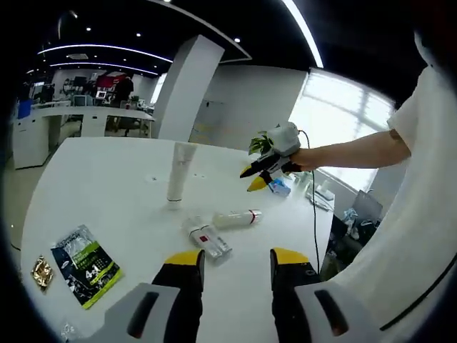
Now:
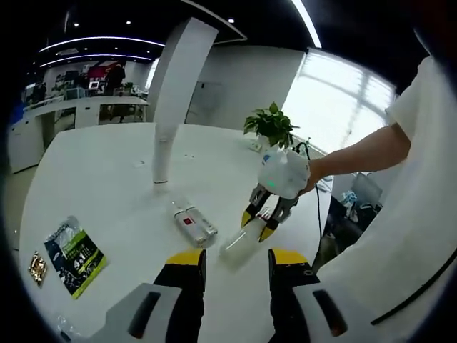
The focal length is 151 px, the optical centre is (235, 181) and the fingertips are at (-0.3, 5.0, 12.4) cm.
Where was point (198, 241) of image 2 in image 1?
[214, 258]
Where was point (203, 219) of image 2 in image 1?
[218, 237]
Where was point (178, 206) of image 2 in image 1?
[193, 224]
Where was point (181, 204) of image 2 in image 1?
[196, 222]
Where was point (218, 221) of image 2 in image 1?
[232, 240]
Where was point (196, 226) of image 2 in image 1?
[212, 244]
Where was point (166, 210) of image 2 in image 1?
[181, 227]
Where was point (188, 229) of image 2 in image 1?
[204, 245]
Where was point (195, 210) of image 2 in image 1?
[209, 228]
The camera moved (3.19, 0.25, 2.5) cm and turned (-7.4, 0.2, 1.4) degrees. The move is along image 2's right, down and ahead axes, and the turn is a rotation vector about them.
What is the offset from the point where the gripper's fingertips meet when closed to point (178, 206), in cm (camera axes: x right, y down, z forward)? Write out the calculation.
Same point in image 1: (193, 224)
Lens distortion: too large to triangulate
Depth ~ 32.1 cm
Right of the camera ~ -12.9 cm
Down from the camera ~ 5.7 cm
Offset = (right, down, depth) - fingertips = (-12.9, 5.7, 32.1) - (-0.3, 5.0, 12.4) = (-12.6, 0.7, 19.7) cm
If I closed now, would that point be between the fingertips? no
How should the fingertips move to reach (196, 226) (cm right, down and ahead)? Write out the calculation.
Same point in image 1: (212, 244)
Lens distortion: small
With the camera's turn undone = (212, 244) rotated by (7.4, -0.2, -1.4) degrees = (214, 223)
Parallax in x = 214 - 196 = 18 px
Pixels from centre = 214 - 235 = -21 px
Depth = (focal length * move right - pixels from centre * move ahead) / parallax = (151 * 3.19 - (-21) * 2.5) / 18 = (481.69 - (-52.5)) / 18 = 534.19 / 18 = 29.7 cm
Right of the camera ~ -8.0 cm
Down from the camera ~ 9.4 cm
Offset = (right, down, depth) - fingertips = (-8.0, 9.4, 29.7) - (-0.3, 5.0, 12.4) = (-7.7, 4.4, 17.3) cm
If I closed now, would that point be between the fingertips? no
